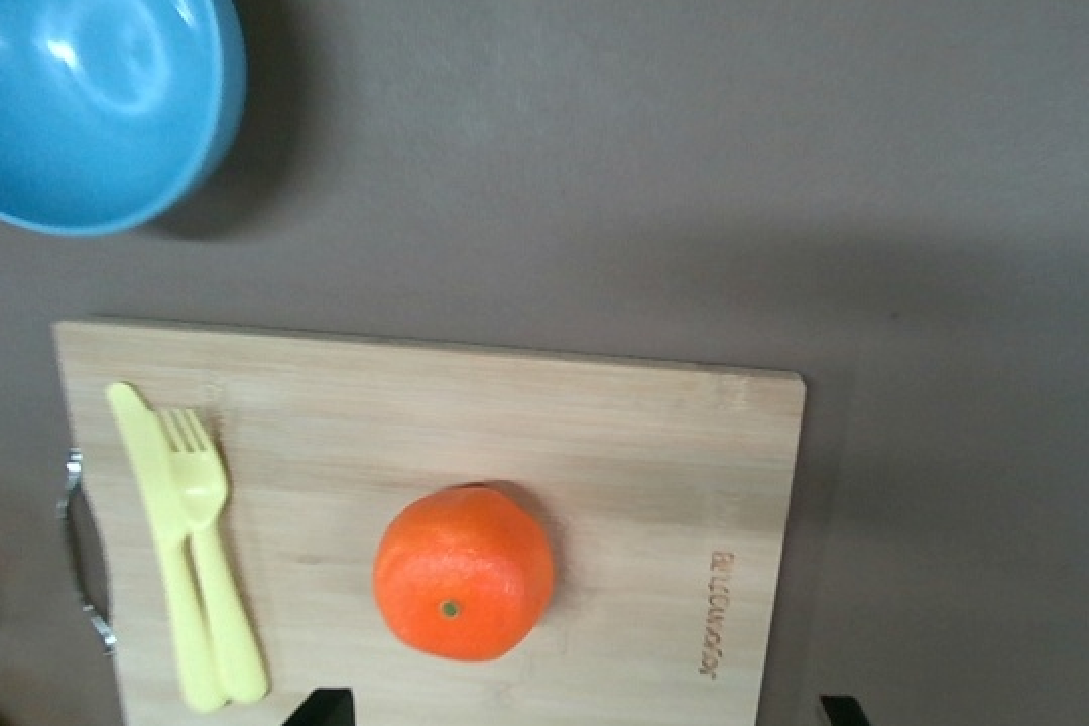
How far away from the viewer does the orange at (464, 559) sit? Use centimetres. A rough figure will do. 31
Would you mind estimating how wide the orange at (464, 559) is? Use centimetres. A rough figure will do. 7
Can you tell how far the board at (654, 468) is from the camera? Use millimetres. 351
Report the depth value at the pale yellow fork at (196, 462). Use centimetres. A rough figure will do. 36
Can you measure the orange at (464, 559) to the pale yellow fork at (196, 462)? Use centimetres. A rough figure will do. 14
